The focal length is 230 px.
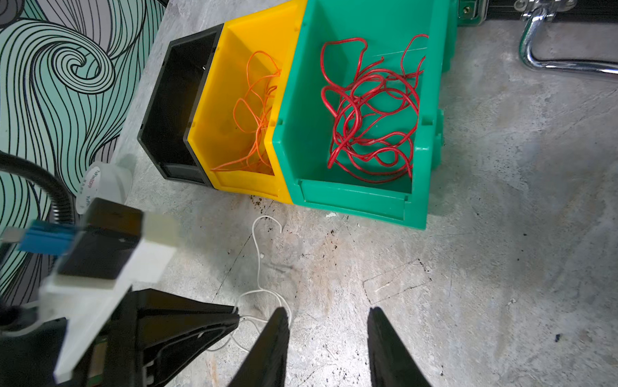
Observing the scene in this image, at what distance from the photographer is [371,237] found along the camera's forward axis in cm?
21.2

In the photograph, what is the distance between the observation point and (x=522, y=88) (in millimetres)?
172

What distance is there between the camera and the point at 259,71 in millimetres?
309

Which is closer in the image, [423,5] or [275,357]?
[275,357]

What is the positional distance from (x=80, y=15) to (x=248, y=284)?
680 mm

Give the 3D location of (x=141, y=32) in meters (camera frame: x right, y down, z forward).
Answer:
(-0.429, -0.390, 0.623)

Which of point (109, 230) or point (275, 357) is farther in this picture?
point (109, 230)

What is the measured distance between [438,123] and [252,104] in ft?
0.784

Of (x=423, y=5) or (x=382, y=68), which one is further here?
(x=382, y=68)

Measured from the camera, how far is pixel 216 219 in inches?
12.93

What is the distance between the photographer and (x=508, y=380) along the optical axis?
14.6 centimetres

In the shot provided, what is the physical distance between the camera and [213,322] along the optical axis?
203mm

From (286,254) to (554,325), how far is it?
0.709 ft

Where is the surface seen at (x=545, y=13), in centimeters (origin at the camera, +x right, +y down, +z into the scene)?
(16.9, -12.1, 15.0)

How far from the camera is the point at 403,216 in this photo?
0.167m

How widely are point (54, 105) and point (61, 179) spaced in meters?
0.146

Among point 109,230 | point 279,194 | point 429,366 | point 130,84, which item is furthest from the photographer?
point 130,84

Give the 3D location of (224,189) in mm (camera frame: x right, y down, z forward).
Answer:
(-98, -5, 281)

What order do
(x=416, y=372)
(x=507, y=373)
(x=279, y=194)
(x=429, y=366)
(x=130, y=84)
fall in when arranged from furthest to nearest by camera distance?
(x=130, y=84) > (x=279, y=194) > (x=429, y=366) > (x=507, y=373) > (x=416, y=372)

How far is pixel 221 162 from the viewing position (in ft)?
0.921

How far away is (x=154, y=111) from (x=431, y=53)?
0.345 meters

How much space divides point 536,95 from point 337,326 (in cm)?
24.3

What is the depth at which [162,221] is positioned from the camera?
0.499ft
